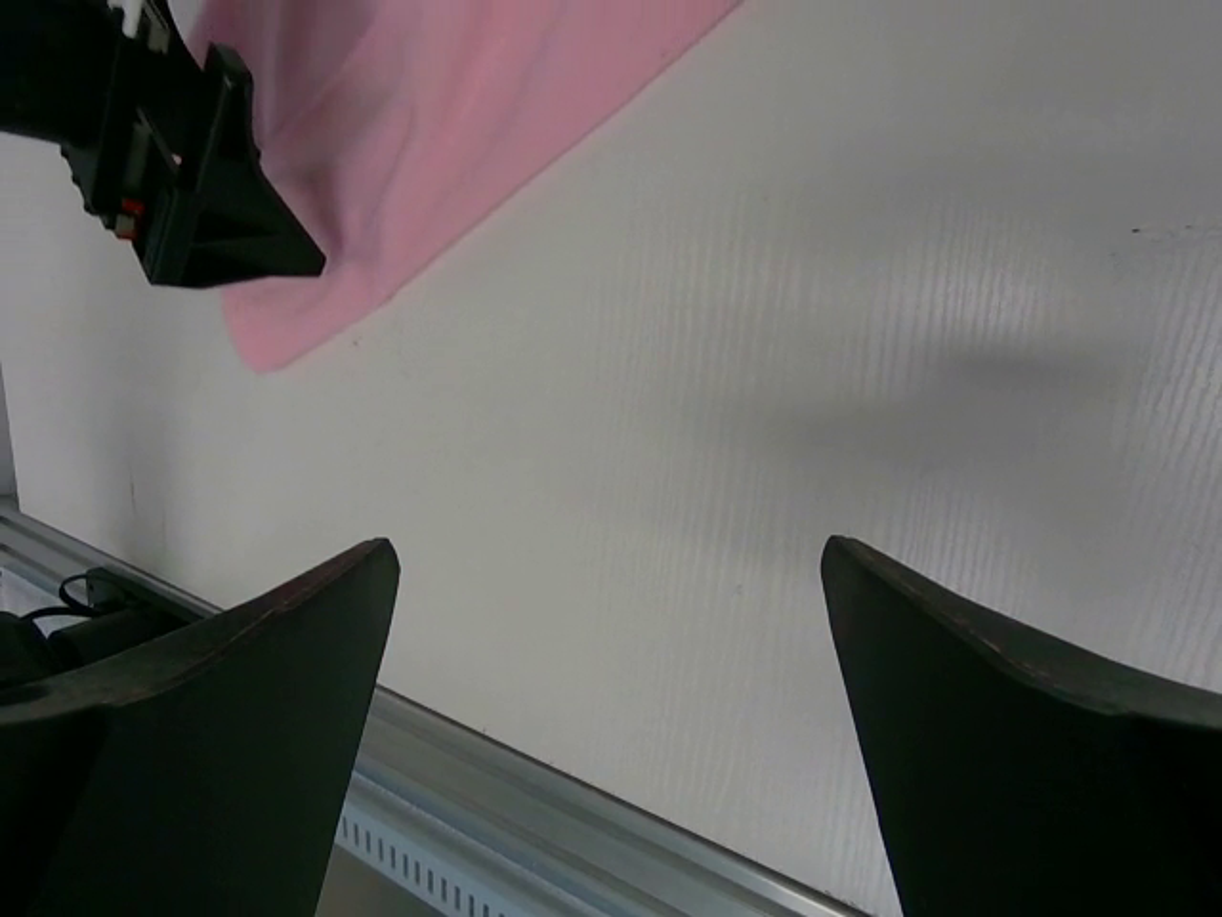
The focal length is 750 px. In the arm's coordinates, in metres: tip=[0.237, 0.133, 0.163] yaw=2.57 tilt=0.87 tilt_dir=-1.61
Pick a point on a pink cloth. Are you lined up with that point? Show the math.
Pink cloth: pixel (405, 113)
Going straight down, the gripper lands at: (825, 458)
Gap right in the picture: about -0.207 m
Gap up in the picture: about 0.155 m
Picture right, in the arm's axes = (cos(yaw), sin(yaw)) = (cos(2.57), sin(2.57)) = (-0.841, 0.541)
Picture up, in the arm's axes = (-sin(yaw), cos(yaw)) = (-0.541, -0.841)
Move = gap right * picture right + gap up * picture up = -0.207 * (-0.841, 0.541) + 0.155 * (-0.541, -0.841) = (0.090, -0.242) m
Target = tip + move = (0.237, 0.133) + (0.090, -0.242) = (0.327, -0.109) m
Distance to move = sqrt(0.090^2 + (-0.242)^2) = 0.258 m
Lined up (within 0.02 m)? 0.258 >= 0.02, so no
